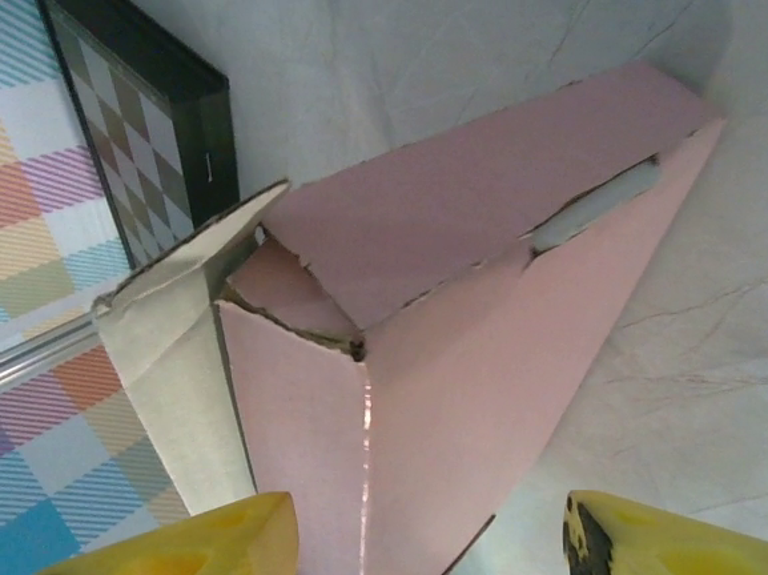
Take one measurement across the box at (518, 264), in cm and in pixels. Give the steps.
Actual size ≈ 16.6 cm
Edges: (185, 498), (721, 122)
Size in pixels = √((721 − 185)² + (498 − 122)²) = 655 px
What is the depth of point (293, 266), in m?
0.09
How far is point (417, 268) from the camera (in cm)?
8.6
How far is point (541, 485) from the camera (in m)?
0.30
